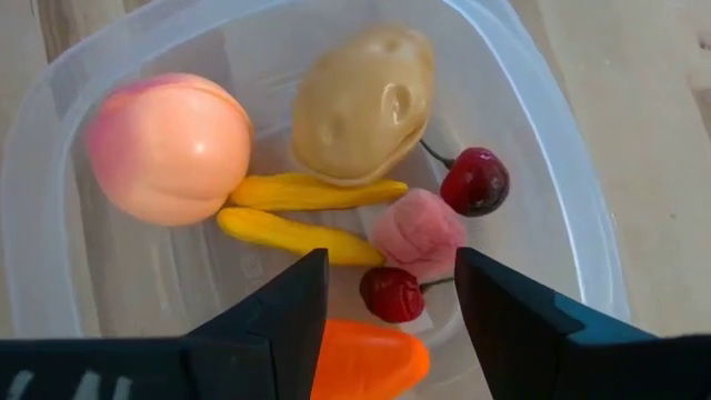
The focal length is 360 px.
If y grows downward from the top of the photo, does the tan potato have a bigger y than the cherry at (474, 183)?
no
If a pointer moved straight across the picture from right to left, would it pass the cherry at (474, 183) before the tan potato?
yes
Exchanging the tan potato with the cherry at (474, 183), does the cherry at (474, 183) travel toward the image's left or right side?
left
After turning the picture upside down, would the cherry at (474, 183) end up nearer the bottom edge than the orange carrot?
yes
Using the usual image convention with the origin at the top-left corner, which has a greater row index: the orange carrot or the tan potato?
the orange carrot
